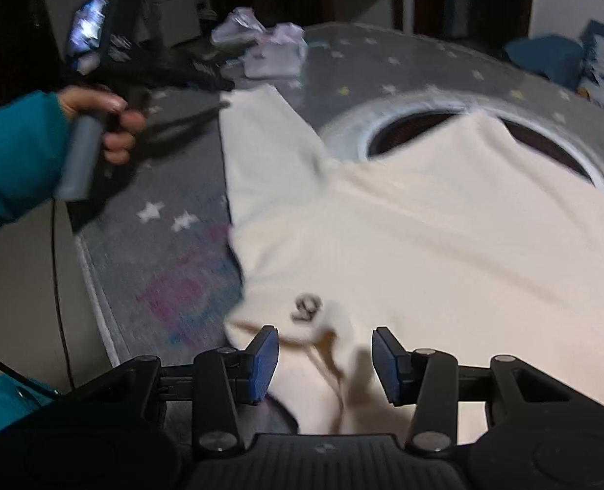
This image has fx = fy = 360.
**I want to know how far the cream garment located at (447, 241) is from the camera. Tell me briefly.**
9.3 in or so.

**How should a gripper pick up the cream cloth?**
Pinch a raised fold or an edge gently and lift slowly so the cloth doesn't snag or stretch.

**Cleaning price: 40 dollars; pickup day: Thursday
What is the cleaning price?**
40 dollars

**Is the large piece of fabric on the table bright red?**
No, it's cream.

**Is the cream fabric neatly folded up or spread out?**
The cream fabric is spread out over the table, with some creases.

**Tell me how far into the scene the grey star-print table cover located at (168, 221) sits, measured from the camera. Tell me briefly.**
About 11.4 in from the camera.

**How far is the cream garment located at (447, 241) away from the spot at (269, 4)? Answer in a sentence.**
I get 139.7 in.

